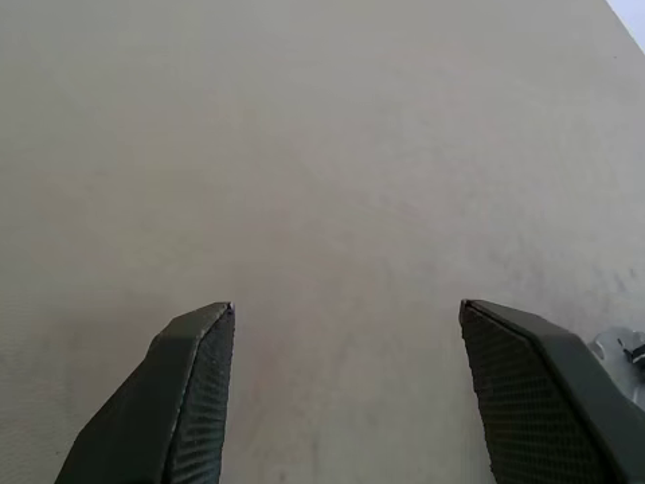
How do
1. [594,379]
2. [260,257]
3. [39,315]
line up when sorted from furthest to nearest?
[260,257]
[39,315]
[594,379]

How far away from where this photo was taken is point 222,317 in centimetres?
10.0

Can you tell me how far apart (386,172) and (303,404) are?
0.105 metres

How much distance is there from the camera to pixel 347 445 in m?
0.133

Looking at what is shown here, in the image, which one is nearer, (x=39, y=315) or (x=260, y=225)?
(x=39, y=315)

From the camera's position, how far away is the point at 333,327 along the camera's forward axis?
0.499 feet

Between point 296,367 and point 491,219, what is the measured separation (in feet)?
0.414

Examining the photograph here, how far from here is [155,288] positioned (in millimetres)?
126

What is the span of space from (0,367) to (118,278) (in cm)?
3.2

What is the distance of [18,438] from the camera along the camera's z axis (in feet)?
0.309

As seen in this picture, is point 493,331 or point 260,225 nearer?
point 493,331

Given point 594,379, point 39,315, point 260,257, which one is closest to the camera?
point 594,379

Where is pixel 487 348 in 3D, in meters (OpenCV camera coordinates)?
(0.028, 0.018, 0.091)

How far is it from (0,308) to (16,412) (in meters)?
0.022

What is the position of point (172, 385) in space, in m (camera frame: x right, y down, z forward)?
(-0.020, 0.019, 0.067)

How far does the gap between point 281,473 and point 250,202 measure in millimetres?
78

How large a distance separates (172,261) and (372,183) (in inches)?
3.62

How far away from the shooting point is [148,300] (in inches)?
4.84

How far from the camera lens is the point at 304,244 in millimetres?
164

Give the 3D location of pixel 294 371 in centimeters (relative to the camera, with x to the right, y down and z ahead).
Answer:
(-0.7, 3.4, 13.6)

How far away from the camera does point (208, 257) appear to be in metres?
0.140

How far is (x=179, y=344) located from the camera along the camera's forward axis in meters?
0.077

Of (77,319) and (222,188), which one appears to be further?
(222,188)
